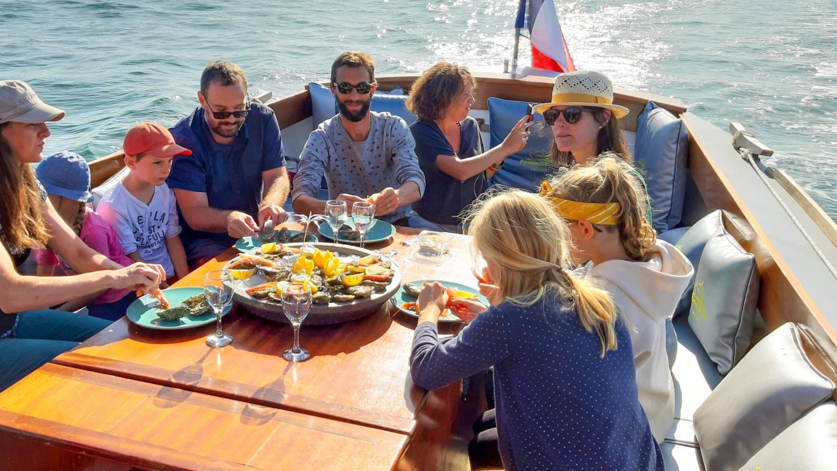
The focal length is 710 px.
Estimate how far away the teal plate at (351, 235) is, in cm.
251.0
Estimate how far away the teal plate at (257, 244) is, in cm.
235.2
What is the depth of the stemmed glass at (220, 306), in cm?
167.4
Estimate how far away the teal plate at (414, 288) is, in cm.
191.9
